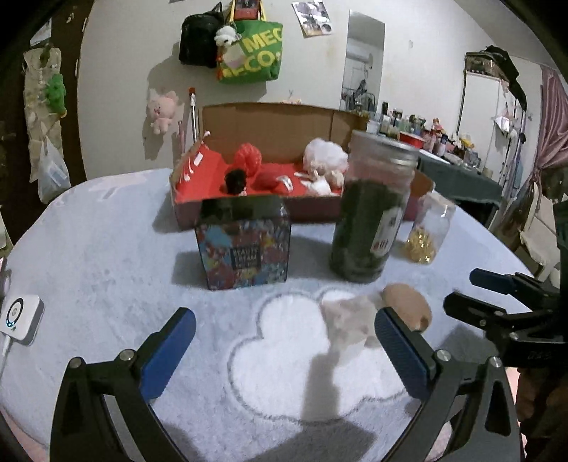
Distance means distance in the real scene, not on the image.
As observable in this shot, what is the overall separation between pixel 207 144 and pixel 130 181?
18.1cm

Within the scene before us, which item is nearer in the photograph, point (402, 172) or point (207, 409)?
point (207, 409)

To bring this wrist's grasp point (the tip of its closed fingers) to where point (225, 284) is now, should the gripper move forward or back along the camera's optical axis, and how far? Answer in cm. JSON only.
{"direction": "forward", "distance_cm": 4.0}

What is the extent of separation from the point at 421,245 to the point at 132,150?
1478 mm

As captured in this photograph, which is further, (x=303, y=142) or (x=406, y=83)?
(x=406, y=83)

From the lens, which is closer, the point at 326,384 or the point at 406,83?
the point at 326,384

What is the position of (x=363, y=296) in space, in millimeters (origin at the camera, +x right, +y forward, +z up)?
(67, 173, -42)

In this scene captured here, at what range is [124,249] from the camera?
19.7 cm

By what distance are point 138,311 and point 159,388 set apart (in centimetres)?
10.7

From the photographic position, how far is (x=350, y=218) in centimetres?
16.8

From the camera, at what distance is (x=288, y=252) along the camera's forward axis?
0.168 m

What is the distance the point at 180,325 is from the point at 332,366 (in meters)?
0.097

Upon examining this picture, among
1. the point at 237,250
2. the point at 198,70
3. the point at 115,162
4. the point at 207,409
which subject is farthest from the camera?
the point at 115,162

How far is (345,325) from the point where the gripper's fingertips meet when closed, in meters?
0.049

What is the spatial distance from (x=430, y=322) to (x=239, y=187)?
11.45 inches

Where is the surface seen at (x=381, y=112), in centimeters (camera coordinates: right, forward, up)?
(67.2, 120.3, 93.8)

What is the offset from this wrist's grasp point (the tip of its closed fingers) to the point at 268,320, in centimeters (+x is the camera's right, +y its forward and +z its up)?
(-1.2, 2.2, -1.9)

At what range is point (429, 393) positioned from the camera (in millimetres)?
46

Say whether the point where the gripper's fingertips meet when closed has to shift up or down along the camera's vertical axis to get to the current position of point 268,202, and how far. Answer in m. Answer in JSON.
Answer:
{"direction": "up", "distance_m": 0.068}

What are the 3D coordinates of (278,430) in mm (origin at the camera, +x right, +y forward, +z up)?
(-3, 90, -103)

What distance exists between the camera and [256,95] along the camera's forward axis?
102.5cm

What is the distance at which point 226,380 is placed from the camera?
113mm

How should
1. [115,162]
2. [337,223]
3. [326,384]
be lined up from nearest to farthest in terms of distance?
[326,384]
[337,223]
[115,162]

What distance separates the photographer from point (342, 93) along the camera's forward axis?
109.7 centimetres

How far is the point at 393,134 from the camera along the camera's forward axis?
109.2 centimetres

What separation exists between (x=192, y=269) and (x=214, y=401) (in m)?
0.119

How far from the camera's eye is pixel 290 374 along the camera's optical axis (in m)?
0.121
